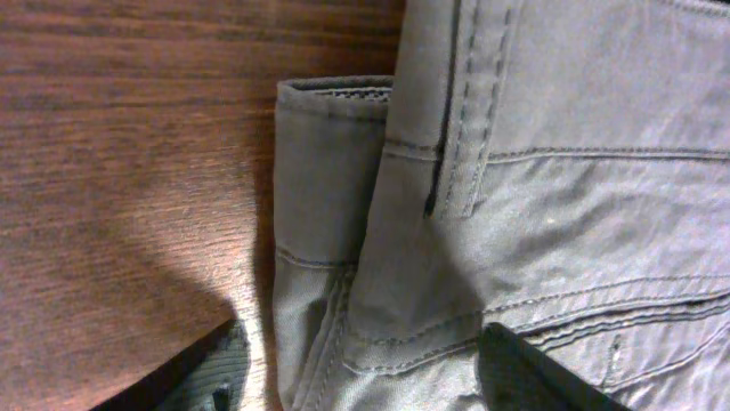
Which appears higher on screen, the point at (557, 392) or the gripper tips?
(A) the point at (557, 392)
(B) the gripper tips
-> (B)
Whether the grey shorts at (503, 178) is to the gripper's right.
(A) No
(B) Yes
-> (B)
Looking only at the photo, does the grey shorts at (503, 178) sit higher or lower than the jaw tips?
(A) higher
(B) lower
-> (A)
